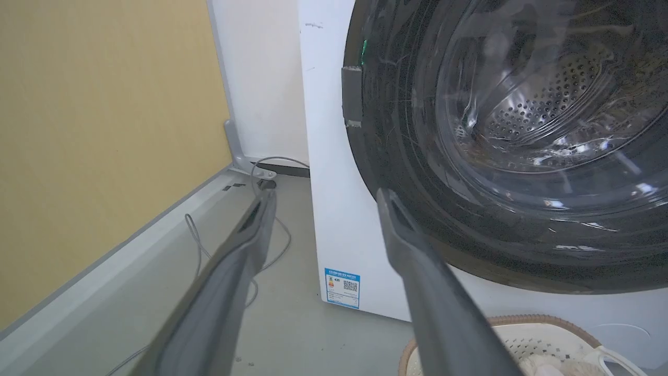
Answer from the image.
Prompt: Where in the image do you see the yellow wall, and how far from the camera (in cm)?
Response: (104,131), 57.3 cm

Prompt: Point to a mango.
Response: not in this picture

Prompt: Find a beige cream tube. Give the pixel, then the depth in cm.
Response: not found

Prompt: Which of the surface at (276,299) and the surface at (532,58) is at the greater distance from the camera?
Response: the surface at (276,299)

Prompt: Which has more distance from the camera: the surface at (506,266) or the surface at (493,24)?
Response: the surface at (506,266)

